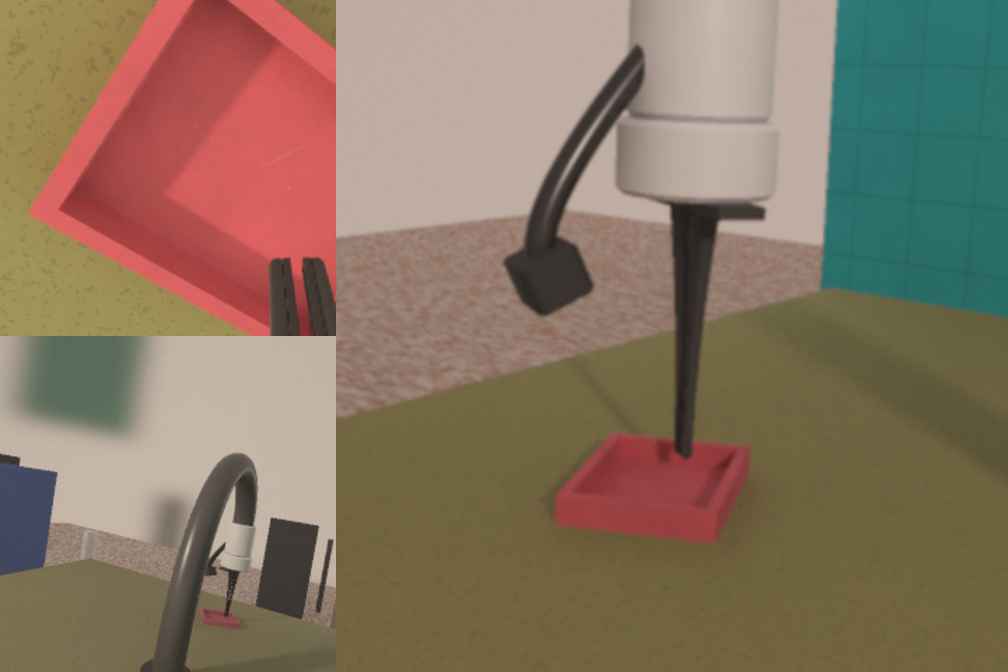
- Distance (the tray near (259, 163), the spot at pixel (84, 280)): 3in.
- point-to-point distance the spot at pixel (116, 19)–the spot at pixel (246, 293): 3in.
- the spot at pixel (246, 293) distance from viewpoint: 5in.
